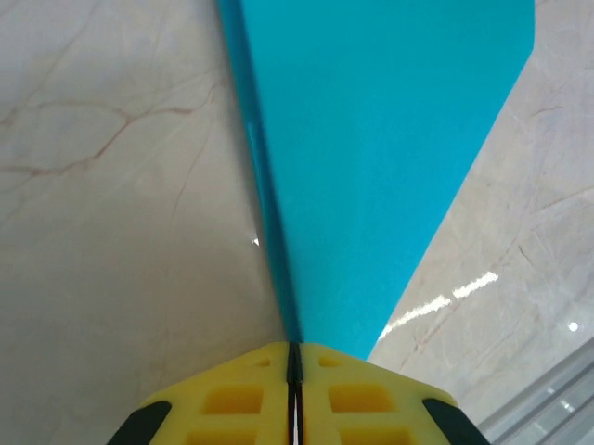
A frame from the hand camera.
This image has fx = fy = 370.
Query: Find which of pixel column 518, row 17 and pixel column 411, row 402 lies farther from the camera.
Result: Pixel column 518, row 17
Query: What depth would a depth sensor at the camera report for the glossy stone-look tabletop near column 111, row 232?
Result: 7.2 cm
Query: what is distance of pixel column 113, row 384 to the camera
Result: 8.0 cm
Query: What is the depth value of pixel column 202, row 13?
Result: 6.9 cm
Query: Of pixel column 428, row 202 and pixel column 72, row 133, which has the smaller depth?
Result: Pixel column 72, row 133
